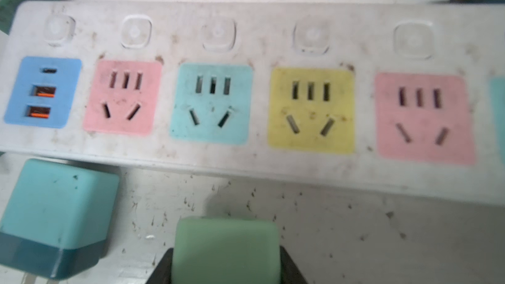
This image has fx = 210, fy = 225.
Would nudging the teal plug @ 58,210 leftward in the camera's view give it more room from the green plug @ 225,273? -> yes
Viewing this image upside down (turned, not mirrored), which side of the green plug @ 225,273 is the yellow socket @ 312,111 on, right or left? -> left
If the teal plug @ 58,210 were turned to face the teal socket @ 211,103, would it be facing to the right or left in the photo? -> right
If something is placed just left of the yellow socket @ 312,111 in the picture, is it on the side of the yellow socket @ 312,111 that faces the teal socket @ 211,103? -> yes
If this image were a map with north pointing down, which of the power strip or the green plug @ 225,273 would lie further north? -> the green plug
